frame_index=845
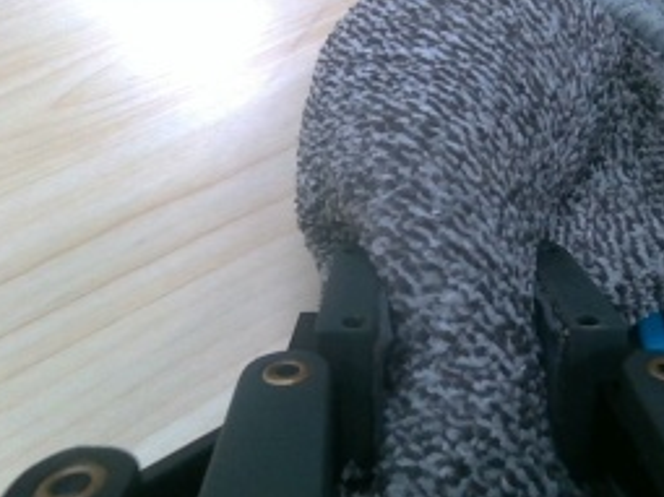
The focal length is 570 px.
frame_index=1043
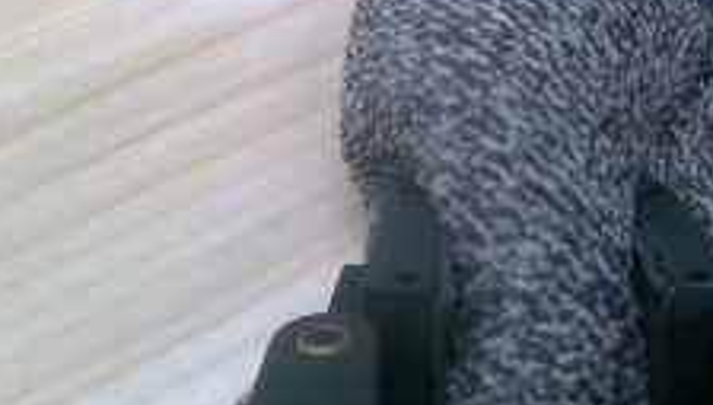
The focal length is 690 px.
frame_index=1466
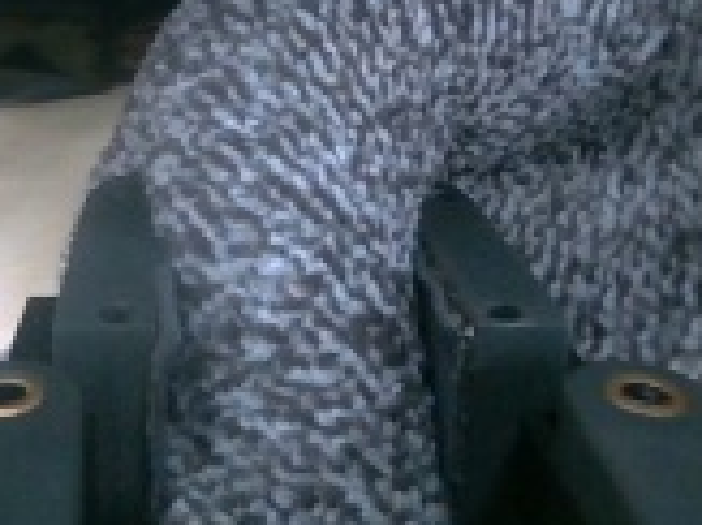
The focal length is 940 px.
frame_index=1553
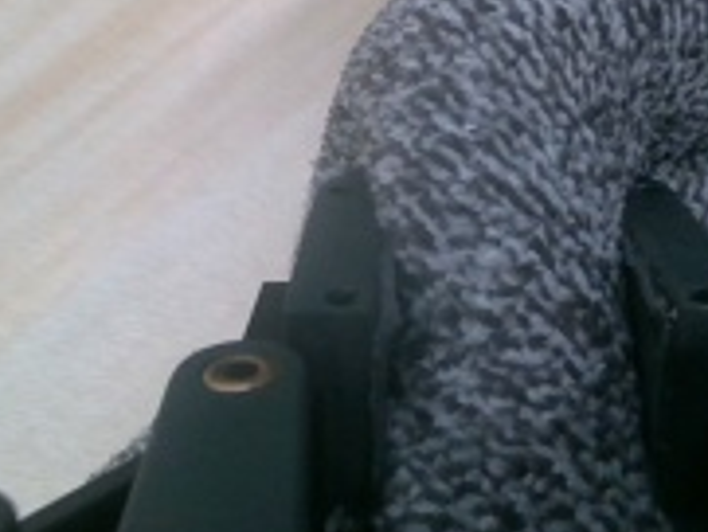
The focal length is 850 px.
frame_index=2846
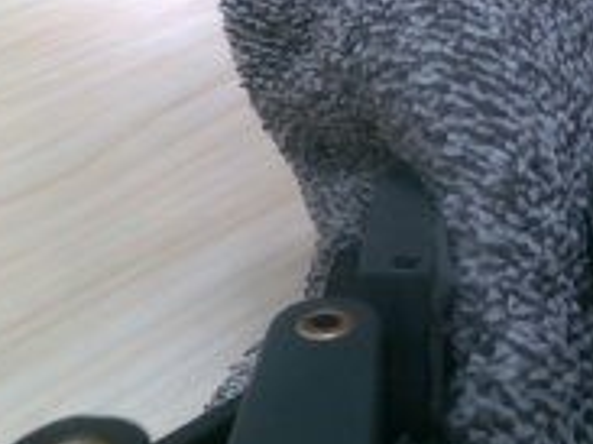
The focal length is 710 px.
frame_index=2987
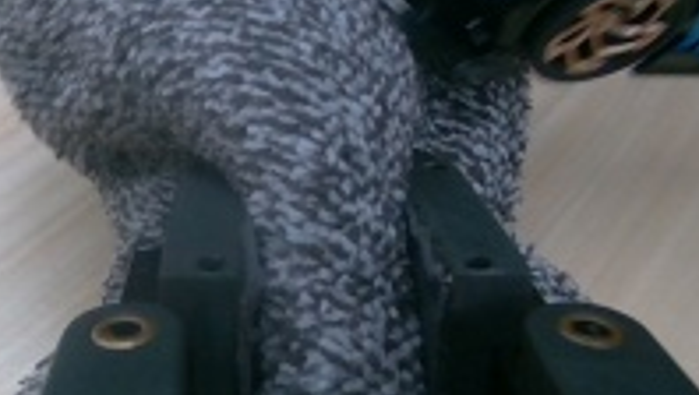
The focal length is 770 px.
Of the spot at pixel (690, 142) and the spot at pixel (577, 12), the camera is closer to the spot at pixel (577, 12).
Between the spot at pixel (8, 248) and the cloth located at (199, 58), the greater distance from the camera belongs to the spot at pixel (8, 248).
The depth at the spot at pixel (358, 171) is 8 cm.
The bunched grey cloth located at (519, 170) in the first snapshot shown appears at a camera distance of 9 cm.
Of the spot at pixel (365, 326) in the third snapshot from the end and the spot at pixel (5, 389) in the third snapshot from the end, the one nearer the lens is the spot at pixel (365, 326) in the third snapshot from the end.
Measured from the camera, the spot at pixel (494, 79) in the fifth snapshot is 8 cm away.
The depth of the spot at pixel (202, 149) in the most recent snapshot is 8 cm.
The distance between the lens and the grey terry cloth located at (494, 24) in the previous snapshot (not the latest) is 8 cm.
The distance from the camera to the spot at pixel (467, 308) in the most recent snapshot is 7 cm.
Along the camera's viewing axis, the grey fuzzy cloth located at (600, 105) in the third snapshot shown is 9 cm out.
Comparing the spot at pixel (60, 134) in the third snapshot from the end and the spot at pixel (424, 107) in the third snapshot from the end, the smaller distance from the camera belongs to the spot at pixel (424, 107) in the third snapshot from the end.
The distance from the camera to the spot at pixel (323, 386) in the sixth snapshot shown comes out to 7 cm.
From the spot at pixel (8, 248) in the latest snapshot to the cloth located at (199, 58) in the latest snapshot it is 10 cm.
